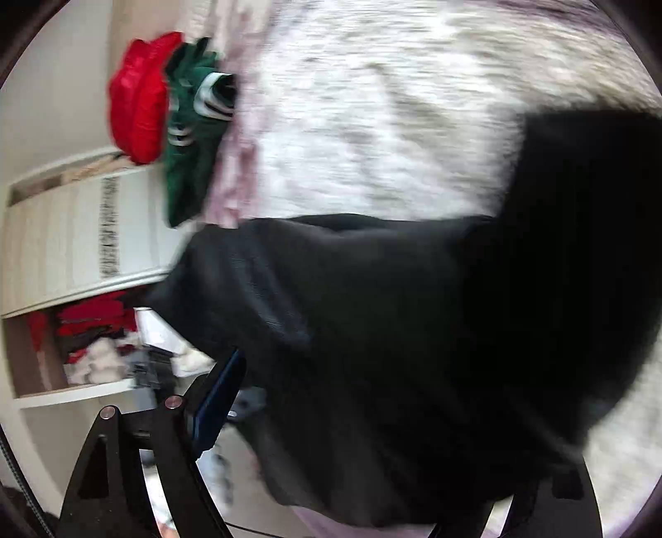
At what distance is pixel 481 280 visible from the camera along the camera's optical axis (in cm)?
7.3

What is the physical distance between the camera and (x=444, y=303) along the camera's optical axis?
0.270ft

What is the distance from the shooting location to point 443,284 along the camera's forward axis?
82 millimetres

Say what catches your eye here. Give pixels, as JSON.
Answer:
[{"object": "jacket", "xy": [393, 352]}, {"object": "red garment", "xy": [140, 99]}]

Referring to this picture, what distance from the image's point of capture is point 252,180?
0.785 feet

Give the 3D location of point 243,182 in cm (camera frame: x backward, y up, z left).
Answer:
(-26.1, 11.7, 8.9)

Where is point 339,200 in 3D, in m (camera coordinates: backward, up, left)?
(-0.151, 0.053, -0.010)

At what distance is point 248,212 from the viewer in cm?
26.2

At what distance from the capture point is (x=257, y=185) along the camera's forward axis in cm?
23.1

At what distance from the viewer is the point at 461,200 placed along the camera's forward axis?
93 mm

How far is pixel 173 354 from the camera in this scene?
306 millimetres

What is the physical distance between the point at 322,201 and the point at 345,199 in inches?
0.87
